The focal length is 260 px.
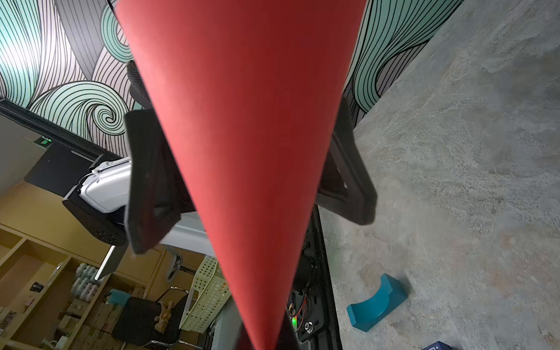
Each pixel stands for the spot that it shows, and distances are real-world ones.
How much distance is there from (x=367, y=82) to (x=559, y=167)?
1.377 ft

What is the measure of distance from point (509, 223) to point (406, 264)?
0.118 m

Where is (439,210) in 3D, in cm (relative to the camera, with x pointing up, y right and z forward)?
(-4.2, 20.1, 35.0)

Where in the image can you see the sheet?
[244,105]

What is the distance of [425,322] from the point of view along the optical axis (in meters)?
0.305

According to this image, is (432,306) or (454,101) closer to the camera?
(432,306)

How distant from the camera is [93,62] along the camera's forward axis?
582mm

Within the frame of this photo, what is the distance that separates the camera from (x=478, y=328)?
263 millimetres

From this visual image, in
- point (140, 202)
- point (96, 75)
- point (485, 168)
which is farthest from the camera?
point (96, 75)

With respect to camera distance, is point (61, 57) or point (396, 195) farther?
point (61, 57)

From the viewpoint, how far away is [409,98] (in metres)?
0.498

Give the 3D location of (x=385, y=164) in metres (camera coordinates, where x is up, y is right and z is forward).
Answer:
(0.018, 0.185, 0.475)

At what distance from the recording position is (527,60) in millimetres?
337

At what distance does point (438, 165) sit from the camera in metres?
0.381

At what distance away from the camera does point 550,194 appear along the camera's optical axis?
262mm

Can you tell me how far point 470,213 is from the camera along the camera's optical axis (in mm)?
316

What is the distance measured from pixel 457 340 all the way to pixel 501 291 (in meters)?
0.061

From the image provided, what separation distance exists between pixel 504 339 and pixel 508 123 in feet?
0.711
